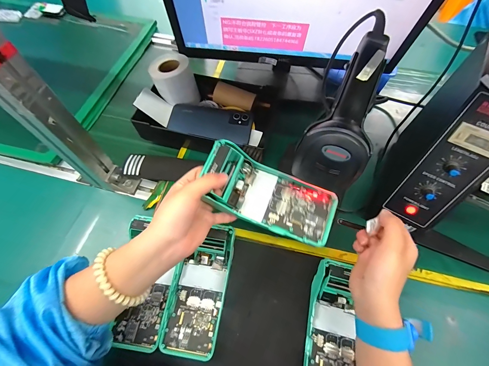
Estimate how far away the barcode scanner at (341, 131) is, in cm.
25.3
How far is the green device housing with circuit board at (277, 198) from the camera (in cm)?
30.9
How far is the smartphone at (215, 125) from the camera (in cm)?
46.9
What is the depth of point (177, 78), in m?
0.451
